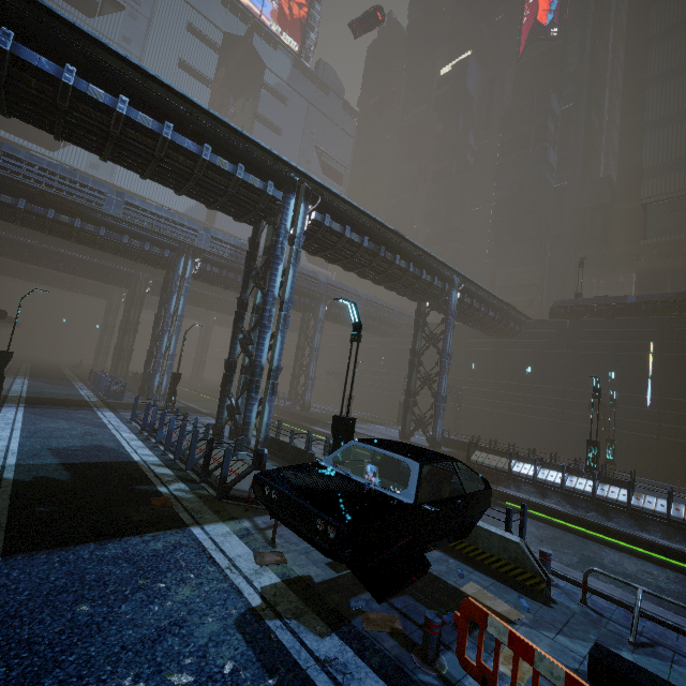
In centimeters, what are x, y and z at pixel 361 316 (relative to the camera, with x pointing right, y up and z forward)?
(216, 302, 3950)

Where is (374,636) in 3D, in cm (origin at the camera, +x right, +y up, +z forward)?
(44, -409, 479)

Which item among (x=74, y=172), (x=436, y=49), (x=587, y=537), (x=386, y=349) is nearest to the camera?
(x=587, y=537)

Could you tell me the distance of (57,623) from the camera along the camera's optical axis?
4.17 m

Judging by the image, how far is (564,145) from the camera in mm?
48156

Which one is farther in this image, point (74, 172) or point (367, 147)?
point (367, 147)

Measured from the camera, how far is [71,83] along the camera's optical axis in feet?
32.5

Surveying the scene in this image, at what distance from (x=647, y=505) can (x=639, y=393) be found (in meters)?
15.8

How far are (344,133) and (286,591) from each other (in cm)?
8033

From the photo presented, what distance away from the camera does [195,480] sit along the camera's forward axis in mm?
9867

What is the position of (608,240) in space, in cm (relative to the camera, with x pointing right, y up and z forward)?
(3488, 1346, 4509)

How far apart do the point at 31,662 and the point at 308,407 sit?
101 ft

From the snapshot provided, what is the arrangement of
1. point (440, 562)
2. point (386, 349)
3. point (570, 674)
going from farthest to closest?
1. point (386, 349)
2. point (440, 562)
3. point (570, 674)

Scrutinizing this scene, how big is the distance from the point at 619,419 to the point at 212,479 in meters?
29.9

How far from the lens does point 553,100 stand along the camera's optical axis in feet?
155

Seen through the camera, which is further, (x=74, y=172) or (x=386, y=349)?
(x=386, y=349)

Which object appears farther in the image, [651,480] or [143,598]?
[651,480]

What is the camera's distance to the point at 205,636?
4324 millimetres

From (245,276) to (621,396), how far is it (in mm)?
28839

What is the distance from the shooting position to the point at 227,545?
6609mm

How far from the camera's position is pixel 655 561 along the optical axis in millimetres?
11875

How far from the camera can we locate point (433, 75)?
6938 cm

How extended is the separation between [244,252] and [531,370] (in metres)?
27.7
